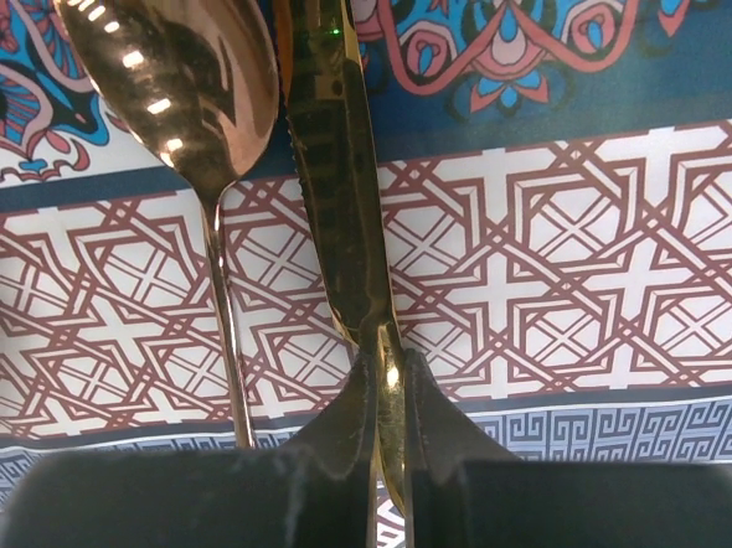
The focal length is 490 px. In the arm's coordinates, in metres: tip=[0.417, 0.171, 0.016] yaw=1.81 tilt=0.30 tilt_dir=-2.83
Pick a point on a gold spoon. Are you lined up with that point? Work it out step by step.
Gold spoon: pixel (173, 88)
Where the gripper would land: (394, 358)
Offset right in the image ≈ -0.039 m
Offset up in the image ≈ 0.082 m
Image right, in the arm's axes = (cos(yaw), sin(yaw)) = (cos(1.81), sin(1.81)) = (-0.237, 0.972)
Image up, in the arm's axes = (-sin(yaw), cos(yaw)) = (-0.972, -0.237)
Move = offset right × image right + offset up × image up = -0.039 × (-0.237, 0.972) + 0.082 × (-0.972, -0.237) = (-0.070, -0.057) m
New position = tip + move = (0.417, 0.171) + (-0.070, -0.057) = (0.347, 0.114) m
Length of the move = √((-0.070)² + (-0.057)²) = 0.090 m
Lined up (within 0.02 m)? 0.090 ≥ 0.02, so no
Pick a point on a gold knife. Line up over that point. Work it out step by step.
Gold knife: pixel (329, 161)
Where the gripper would land: (394, 358)
Offset right in the image ≈ -0.013 m
Offset up in the image ≈ 0.064 m
Image right, in the arm's axes = (cos(yaw), sin(yaw)) = (cos(1.81), sin(1.81)) = (-0.237, 0.972)
Image up, in the arm's axes = (-sin(yaw), cos(yaw)) = (-0.972, -0.237)
Move = offset right × image right + offset up × image up = -0.013 × (-0.237, 0.972) + 0.064 × (-0.972, -0.237) = (-0.059, -0.028) m
New position = tip + move = (0.417, 0.171) + (-0.059, -0.028) = (0.358, 0.143) m
Length of the move = √((-0.059)² + (-0.028)²) = 0.065 m
Already lined up (within 0.02 m)? 0.065 ≥ 0.02, so no
